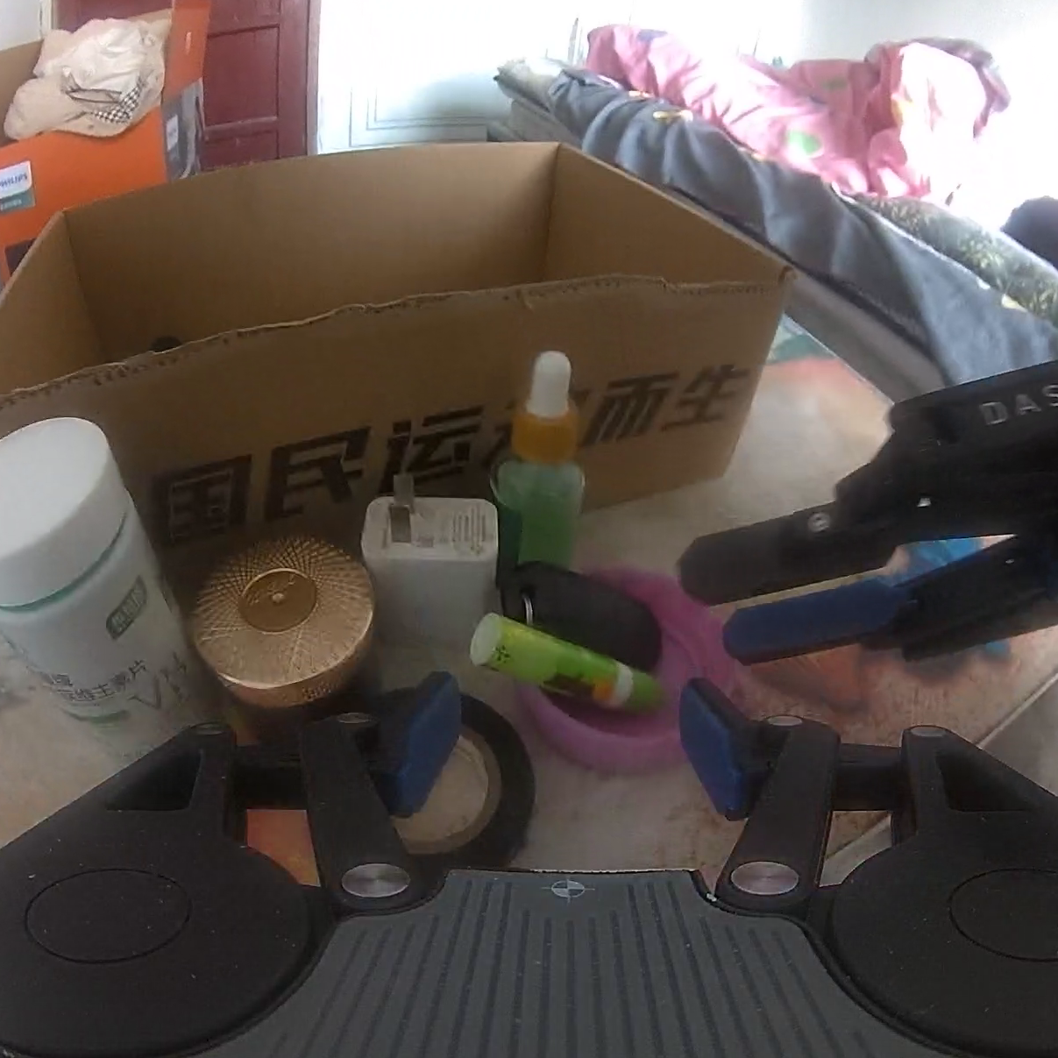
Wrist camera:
**From the camera's view, the space between the white charger and the white bottle at (57, 564) lies on which side of the white charger, right or left?**
left

**Pushing the white bottle at (57, 564) in a straight line until it touches the lime-green tube: which way does the white bottle at (57, 564) travel in the camera's view, right or left?**
right

**Gust hitting the gold jar on its centre-facing side: would it move left or right in the photo?**
left

**A robot ignoring depth compares the image sizes of the white charger and the white bottle at (57, 564). Would it overestimate or underestimate the true size of the white bottle at (57, 564) relative to the white charger?**
overestimate

**Would the test x > width / 2 evaluate to true for the gold jar?**
no

